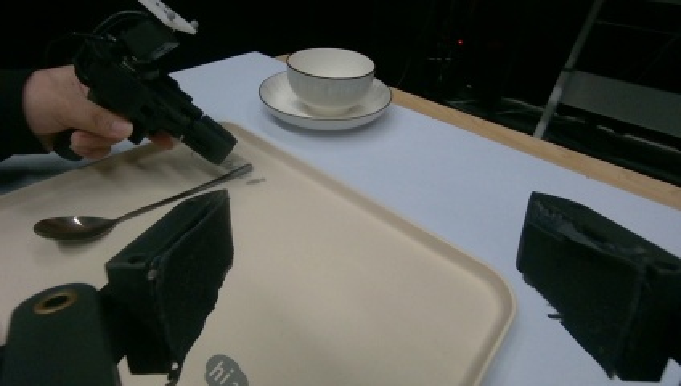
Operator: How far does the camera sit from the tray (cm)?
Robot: 24.9
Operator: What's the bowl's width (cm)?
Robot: 10.1
